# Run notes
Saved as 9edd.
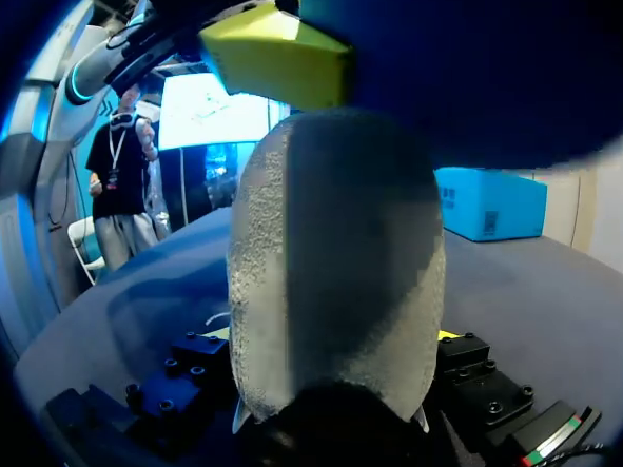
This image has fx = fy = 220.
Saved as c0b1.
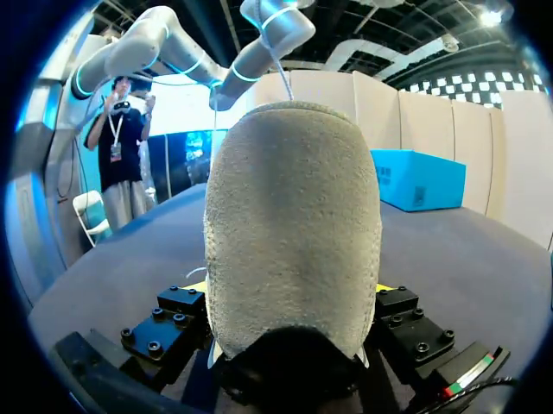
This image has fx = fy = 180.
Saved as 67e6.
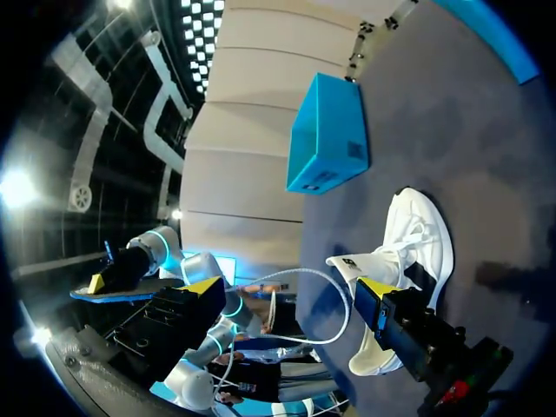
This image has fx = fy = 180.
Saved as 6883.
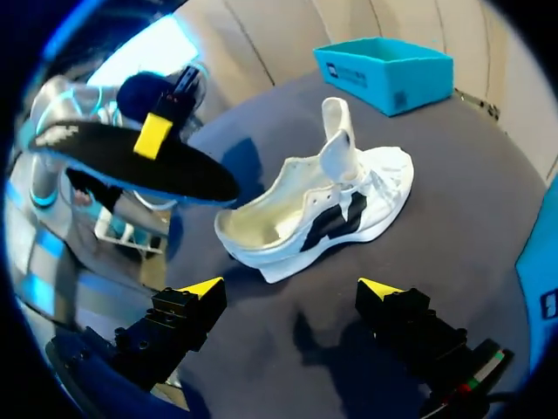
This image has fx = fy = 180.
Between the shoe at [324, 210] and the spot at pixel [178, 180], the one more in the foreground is the spot at pixel [178, 180].
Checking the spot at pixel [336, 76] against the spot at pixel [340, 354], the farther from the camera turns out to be the spot at pixel [336, 76].
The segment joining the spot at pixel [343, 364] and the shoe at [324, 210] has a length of 19.5 cm.
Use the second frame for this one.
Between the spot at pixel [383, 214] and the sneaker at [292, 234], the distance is 35.4 cm.
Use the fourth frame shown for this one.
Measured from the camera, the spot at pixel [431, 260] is 19.0 cm away.
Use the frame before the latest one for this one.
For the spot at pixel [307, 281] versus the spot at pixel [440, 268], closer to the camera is the spot at pixel [440, 268].
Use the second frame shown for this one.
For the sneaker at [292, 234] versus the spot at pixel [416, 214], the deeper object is the spot at pixel [416, 214].
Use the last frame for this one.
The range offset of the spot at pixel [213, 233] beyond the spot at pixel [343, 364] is 18.7 cm.
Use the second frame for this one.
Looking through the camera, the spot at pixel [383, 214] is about 35.0 cm away.
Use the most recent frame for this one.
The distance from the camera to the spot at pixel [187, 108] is 17.6 cm.
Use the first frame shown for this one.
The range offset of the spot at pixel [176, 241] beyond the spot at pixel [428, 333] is 34.7 cm.
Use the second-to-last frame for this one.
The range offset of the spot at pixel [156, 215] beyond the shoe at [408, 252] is 509.6 cm.
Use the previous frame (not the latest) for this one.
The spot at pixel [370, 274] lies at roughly 17.8 cm from the camera.
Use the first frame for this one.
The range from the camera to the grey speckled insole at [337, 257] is 5.5 cm.
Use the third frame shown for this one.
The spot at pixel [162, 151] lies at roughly 487.8 cm from the camera.
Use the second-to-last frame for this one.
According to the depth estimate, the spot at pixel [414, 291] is 7.3 cm from the camera.
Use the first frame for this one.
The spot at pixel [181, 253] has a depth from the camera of 33.6 cm.
